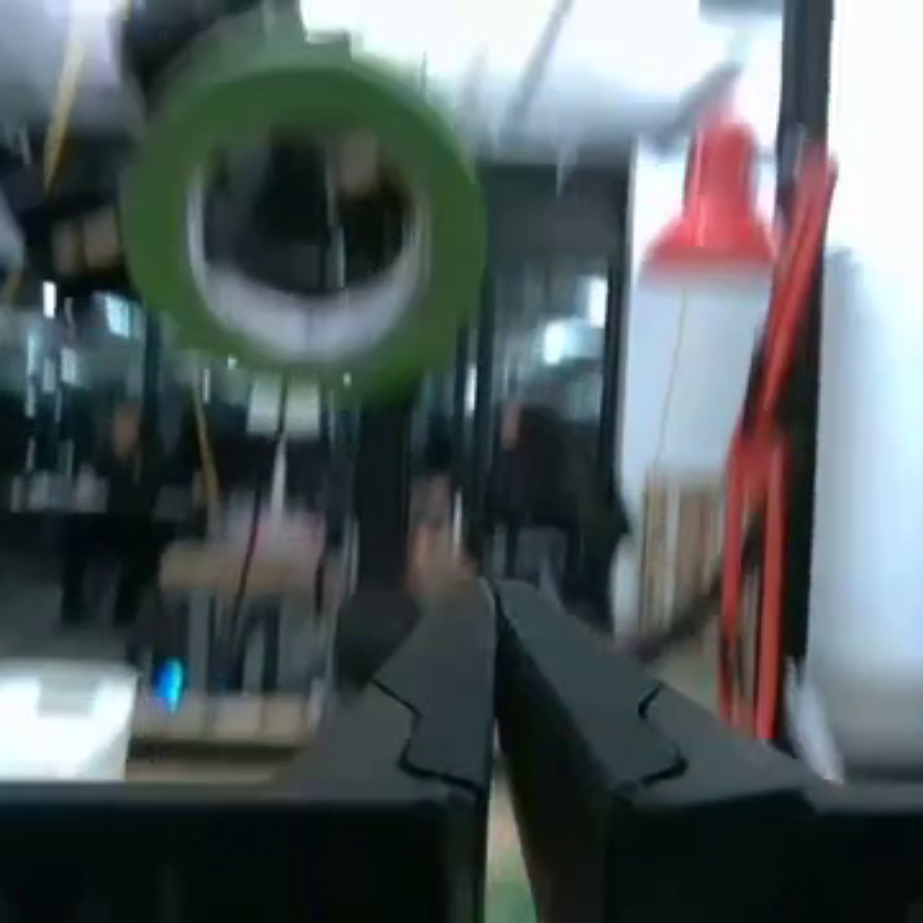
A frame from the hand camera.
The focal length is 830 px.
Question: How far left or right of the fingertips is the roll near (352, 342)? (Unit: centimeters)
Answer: 3.4 centimeters to the left.

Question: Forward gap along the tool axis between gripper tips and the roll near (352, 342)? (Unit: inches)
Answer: 7.8 inches.

